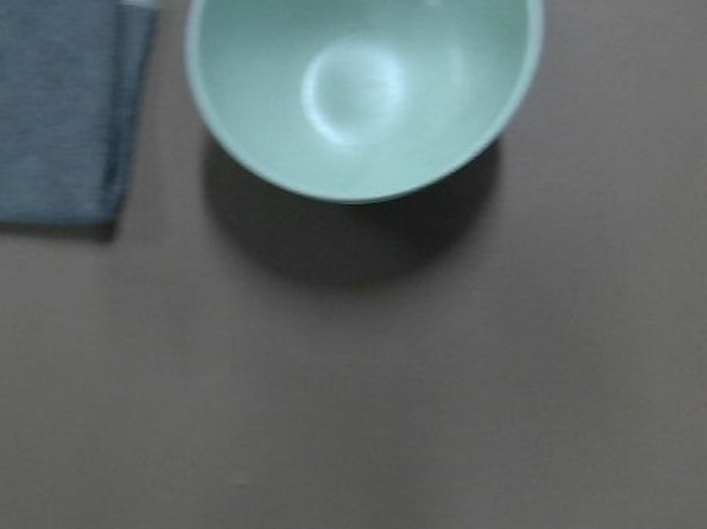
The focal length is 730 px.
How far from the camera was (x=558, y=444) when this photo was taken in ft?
1.01

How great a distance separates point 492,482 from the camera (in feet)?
1.01

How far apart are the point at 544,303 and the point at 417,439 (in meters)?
0.08

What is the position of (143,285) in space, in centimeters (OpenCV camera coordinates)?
(-9.6, 1.0, 33.1)

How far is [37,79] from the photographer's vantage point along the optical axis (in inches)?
13.53

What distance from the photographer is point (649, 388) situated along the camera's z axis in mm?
312

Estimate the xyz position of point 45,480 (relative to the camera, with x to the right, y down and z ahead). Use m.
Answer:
(-0.138, 0.097, 0.317)

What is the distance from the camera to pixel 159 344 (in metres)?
0.33

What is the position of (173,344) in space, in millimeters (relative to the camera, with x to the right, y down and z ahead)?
(-81, 36, 325)

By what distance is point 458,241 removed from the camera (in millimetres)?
327

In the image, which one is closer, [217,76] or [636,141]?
[217,76]

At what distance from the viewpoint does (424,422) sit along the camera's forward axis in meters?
0.31

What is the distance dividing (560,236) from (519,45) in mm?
84

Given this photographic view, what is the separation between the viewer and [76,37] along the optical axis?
0.35 m

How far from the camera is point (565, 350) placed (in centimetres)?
31.6

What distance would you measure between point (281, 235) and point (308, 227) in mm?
13

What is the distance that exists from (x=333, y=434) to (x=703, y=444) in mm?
151

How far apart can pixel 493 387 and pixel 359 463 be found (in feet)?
0.22

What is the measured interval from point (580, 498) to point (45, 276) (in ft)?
0.84

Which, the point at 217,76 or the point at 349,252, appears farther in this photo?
the point at 349,252
